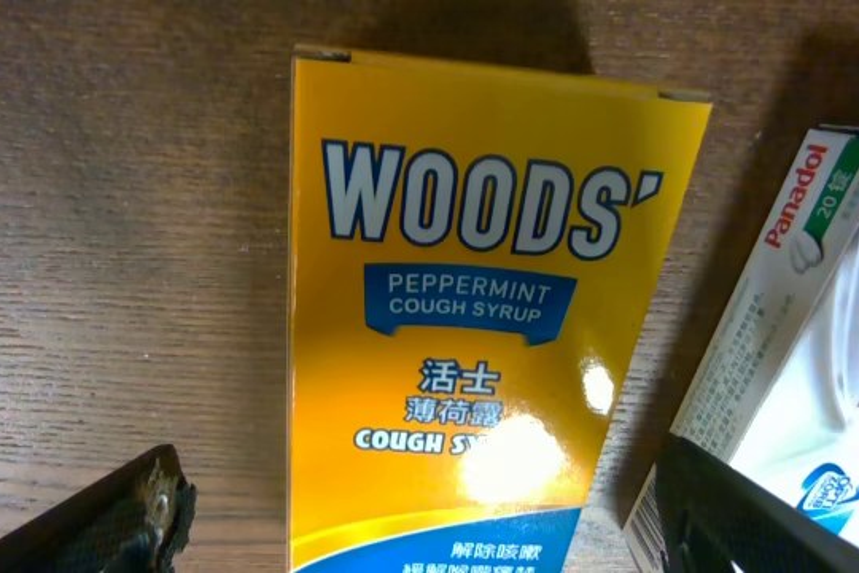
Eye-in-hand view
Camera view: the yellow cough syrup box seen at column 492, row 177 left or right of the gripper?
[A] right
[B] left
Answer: [A]
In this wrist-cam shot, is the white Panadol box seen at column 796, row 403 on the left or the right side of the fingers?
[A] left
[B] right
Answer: [B]
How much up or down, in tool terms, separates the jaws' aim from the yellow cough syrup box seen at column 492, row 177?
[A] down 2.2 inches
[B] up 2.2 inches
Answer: [B]
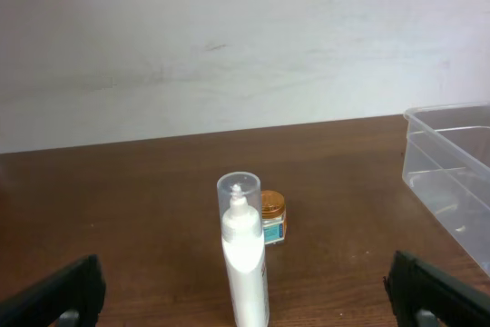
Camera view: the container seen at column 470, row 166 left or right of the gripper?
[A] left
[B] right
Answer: [B]
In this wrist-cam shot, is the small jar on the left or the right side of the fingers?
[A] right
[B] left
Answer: [A]
